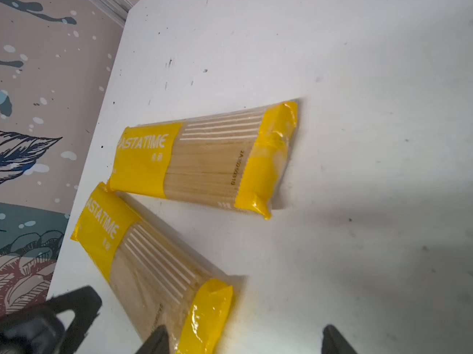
Are my fingertips within 20 centimeters of the yellow pack at (168,292)? (Y/N) Y
